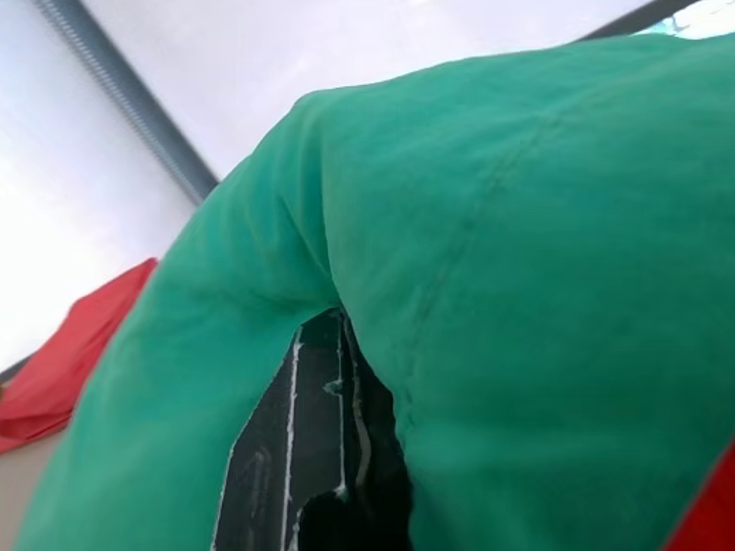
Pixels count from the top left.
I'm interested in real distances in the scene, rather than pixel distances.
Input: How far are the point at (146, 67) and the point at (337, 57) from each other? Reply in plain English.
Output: The segment joining the point at (146, 67) and the point at (337, 57) has a length of 27.1cm.
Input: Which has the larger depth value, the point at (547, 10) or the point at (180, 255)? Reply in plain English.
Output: Of the point at (547, 10) and the point at (180, 255), the camera is farther from the point at (547, 10).
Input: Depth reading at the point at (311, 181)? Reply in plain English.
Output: From where the picture was taken, the point at (311, 181) is about 9.2cm away.
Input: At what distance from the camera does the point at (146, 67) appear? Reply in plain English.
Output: The point at (146, 67) sits 75.6cm from the camera.
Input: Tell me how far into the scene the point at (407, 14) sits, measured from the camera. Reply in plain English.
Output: The range from the camera to the point at (407, 14) is 72.0cm.
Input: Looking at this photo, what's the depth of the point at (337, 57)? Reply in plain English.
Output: Along the camera's viewing axis, the point at (337, 57) is 74.9cm out.
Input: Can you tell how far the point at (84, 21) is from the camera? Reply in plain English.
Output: The picture puts the point at (84, 21) at a depth of 72.9cm.
